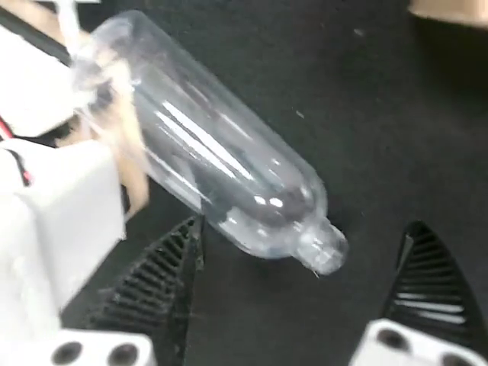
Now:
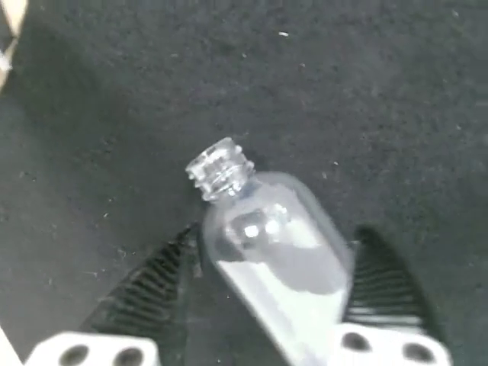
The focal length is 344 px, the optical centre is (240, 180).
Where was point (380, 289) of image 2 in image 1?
on the gripper
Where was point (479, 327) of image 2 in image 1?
out of view
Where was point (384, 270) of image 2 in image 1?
on the gripper
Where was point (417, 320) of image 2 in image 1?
on the gripper
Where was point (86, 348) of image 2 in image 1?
on the gripper
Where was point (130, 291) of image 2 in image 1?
on the gripper
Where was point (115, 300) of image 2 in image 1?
on the gripper
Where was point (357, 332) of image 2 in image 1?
on the gripper
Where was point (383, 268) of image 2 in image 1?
on the gripper
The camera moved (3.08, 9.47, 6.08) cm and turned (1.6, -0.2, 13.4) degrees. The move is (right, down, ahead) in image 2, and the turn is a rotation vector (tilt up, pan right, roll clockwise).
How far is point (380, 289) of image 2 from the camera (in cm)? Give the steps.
In image 1: it moves with the camera, so can't triangulate
Estimated depth ≈ 9.1 cm
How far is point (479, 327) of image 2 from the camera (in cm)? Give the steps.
In image 1: out of view, so can't triangulate
Estimated depth ≈ 16.8 cm
